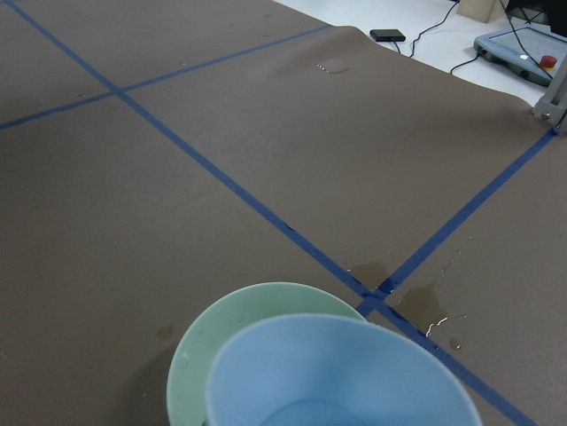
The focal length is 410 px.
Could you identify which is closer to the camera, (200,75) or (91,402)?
(91,402)

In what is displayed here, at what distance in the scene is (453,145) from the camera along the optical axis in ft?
1.524

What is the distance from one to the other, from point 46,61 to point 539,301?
0.634m

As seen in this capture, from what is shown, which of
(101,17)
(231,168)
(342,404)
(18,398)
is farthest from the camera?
(101,17)

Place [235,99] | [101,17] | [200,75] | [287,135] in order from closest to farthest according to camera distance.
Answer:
[287,135] → [235,99] → [200,75] → [101,17]

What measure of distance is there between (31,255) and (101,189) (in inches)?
3.36

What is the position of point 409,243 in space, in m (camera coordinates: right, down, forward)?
(0.108, 0.028, 0.351)

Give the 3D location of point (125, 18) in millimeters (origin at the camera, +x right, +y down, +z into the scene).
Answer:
(-265, -323, 683)

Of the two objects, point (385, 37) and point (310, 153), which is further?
point (385, 37)

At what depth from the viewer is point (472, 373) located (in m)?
0.270

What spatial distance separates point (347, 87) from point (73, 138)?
0.344m

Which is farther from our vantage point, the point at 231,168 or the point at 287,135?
the point at 287,135

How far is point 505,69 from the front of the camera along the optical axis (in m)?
0.874

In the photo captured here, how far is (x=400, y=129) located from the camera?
0.483 m

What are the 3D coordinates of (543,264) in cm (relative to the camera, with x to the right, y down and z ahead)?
(21.9, 4.5, 34.3)

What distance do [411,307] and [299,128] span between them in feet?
0.815

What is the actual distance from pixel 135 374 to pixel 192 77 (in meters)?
0.403

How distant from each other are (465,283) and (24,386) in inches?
12.42

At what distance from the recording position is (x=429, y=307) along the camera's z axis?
30.6 centimetres

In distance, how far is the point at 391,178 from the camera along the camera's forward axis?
1.359 feet

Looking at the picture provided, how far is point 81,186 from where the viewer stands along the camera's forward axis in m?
0.379

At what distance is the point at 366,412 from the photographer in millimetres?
172

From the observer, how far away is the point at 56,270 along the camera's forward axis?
310 mm
